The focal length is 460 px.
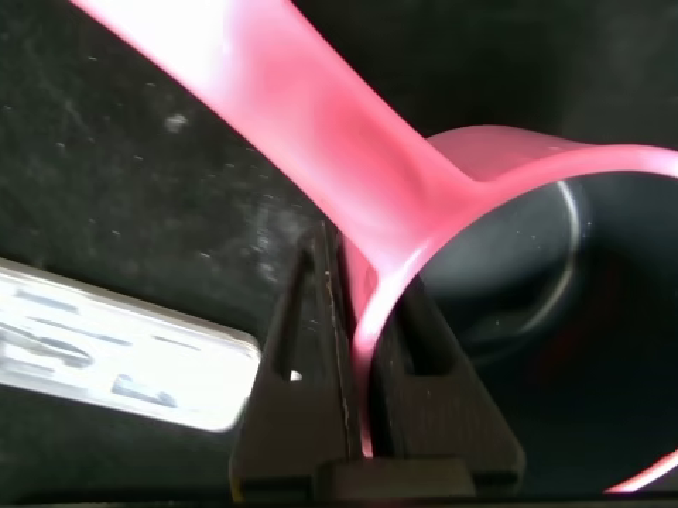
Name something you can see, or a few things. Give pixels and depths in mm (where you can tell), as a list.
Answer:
- slim white case (44,339): 131 mm
- small pink saucepan (540,184)

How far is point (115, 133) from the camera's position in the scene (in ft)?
0.412

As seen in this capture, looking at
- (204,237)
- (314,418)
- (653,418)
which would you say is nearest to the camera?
(314,418)

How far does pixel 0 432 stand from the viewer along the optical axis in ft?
0.486

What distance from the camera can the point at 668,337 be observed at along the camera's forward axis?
0.323ft

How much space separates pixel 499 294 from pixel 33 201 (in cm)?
13.6

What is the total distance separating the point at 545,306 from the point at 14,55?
15.6 cm

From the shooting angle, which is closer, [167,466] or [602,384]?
[602,384]

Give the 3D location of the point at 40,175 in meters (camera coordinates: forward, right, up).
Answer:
(0.124, -0.086, 0.022)

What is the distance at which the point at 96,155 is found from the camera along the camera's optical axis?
0.415 feet

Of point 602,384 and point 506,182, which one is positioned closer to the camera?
point 506,182

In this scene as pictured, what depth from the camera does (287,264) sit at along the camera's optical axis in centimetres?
15.6

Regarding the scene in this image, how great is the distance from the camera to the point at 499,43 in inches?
5.87

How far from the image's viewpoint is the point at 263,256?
0.499ft

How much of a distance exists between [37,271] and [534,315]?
14.6 centimetres

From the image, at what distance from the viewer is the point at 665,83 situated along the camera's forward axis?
172mm

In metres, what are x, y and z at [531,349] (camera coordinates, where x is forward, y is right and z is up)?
(0.124, 0.050, -0.025)

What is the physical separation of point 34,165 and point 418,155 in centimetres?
11.5
